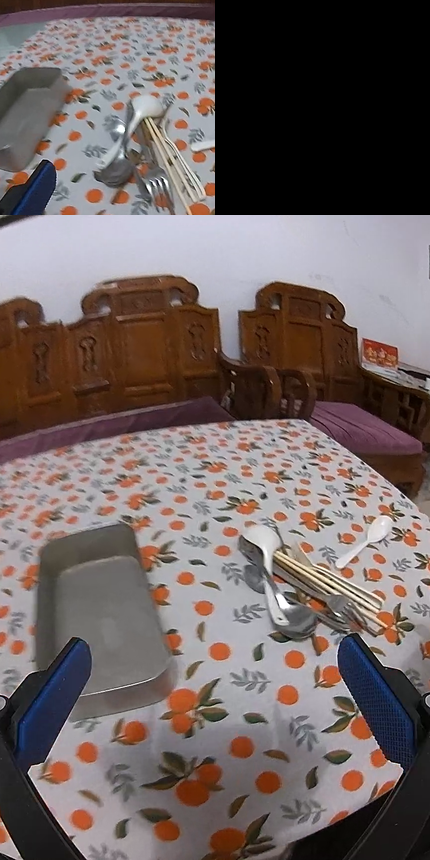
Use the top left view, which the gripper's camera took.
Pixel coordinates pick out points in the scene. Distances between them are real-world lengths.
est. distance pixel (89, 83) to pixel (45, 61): 18.8 centimetres
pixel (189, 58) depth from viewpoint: 49.3 centimetres
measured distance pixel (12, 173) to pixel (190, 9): 116.0 centimetres
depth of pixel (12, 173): 32.0 centimetres
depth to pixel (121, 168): 29.8 centimetres
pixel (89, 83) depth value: 47.0 centimetres
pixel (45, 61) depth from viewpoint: 58.5 centimetres
